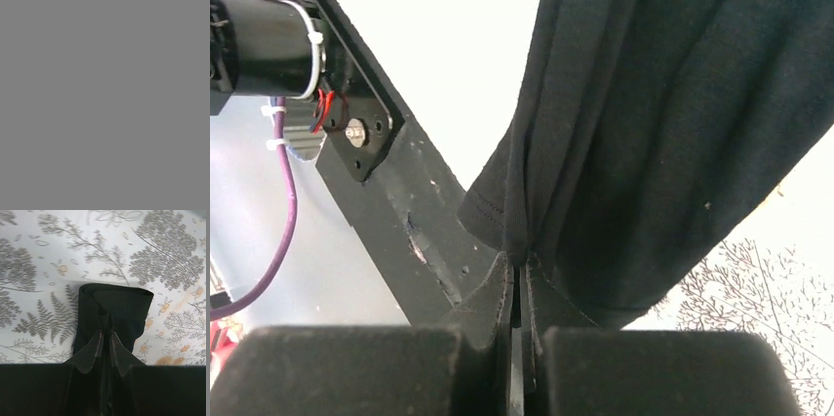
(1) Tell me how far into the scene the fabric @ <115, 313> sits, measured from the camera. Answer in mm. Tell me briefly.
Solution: Somewhere near 214 mm.
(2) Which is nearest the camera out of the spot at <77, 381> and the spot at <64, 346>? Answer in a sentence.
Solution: The spot at <77, 381> is in front.
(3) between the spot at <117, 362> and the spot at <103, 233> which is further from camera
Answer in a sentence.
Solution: The spot at <103, 233> is further away.
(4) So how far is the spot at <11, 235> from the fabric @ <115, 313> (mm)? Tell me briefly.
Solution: Looks like 136 mm.
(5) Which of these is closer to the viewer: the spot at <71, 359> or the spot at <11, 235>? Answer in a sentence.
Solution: The nearer one is the spot at <71, 359>.
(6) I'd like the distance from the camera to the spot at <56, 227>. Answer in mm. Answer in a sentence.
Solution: The depth is 161 mm.
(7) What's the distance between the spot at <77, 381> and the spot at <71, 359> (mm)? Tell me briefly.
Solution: Straight line: 43 mm.
